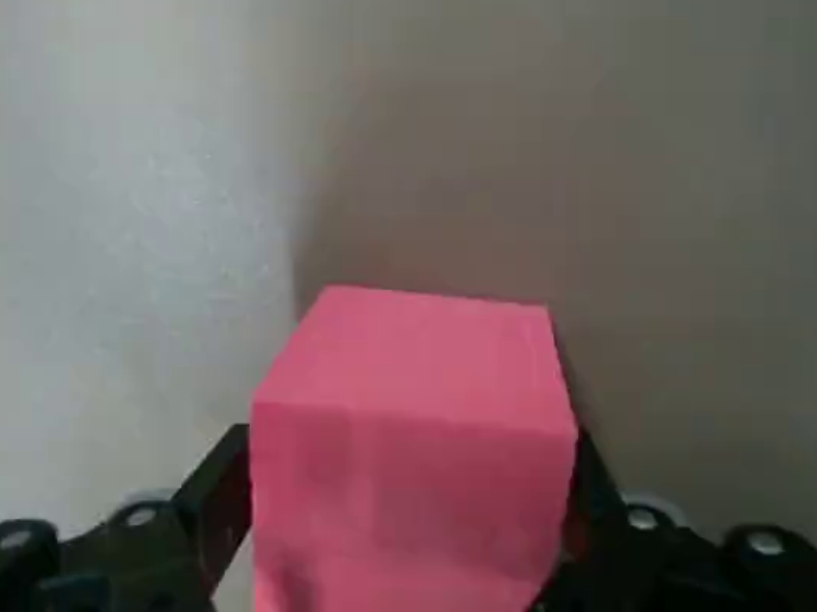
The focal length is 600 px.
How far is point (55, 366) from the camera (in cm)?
17.8
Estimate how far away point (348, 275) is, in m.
0.162
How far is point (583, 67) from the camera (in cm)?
14.3
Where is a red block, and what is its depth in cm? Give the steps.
Position in the image: (413, 437)
Edge pixels: (251, 449), (572, 449)
Size in the image = 572 - 251 = 321 px
Real size ≈ 5.8 cm
Distance from the camera = focal length * real size / size in the image = 600 * 5.8 / 321 = 10.8 cm
